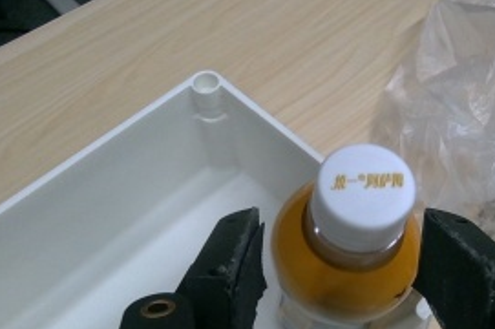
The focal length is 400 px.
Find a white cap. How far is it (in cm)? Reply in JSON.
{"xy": [362, 196], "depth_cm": 11.3}
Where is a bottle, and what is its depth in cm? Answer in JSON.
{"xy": [347, 271], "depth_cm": 13.3}
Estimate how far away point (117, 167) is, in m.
0.241
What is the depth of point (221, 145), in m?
0.288
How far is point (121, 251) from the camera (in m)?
0.277
